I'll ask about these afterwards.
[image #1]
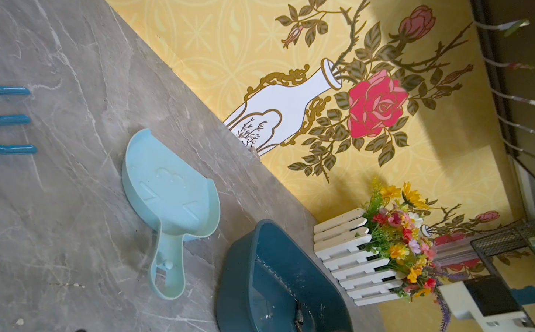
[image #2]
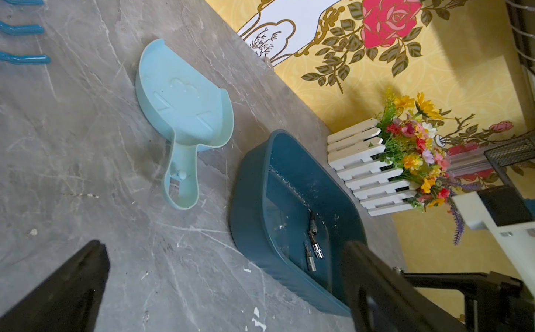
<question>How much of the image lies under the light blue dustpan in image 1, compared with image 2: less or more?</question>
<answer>Less</answer>
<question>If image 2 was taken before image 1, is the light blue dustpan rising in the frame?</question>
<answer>No</answer>
